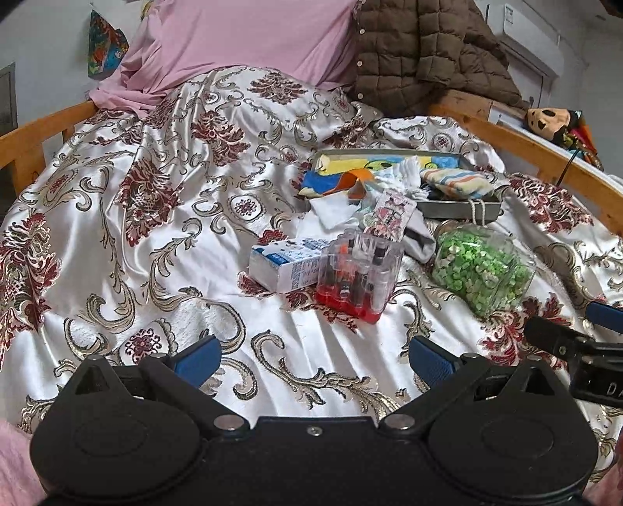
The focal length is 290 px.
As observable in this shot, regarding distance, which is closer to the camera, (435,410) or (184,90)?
(435,410)

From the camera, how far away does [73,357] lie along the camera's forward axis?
0.529 feet

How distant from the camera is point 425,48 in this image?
69.8 centimetres

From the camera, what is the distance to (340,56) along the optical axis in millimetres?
1023

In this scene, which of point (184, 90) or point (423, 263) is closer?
point (423, 263)

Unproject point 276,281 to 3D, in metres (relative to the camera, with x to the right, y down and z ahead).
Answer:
(-0.040, 0.013, 0.301)

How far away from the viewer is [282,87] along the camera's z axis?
0.735 metres

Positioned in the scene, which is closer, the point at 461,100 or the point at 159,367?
the point at 159,367

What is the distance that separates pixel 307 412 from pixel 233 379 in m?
0.058

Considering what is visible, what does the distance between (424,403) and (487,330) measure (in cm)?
29.6

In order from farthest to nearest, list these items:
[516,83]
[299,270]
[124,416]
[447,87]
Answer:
[516,83], [447,87], [299,270], [124,416]

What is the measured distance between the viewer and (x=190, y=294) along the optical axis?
27.9 cm

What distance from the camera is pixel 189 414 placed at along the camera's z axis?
0.063 m

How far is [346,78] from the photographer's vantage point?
1094 mm

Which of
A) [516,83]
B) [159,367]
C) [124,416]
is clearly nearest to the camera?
[124,416]

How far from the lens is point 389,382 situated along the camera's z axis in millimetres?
228

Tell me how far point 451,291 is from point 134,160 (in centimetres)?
50.8

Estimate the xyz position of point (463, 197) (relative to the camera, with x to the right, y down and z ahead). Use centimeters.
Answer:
(24.9, -12.2, 43.5)

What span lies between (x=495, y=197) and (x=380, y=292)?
0.344 metres

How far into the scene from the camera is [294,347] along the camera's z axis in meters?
0.235

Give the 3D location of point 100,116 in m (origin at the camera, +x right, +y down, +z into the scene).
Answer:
(-0.630, -0.448, 0.593)

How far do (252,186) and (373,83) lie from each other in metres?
0.699

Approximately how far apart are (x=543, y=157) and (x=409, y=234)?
17.73 inches
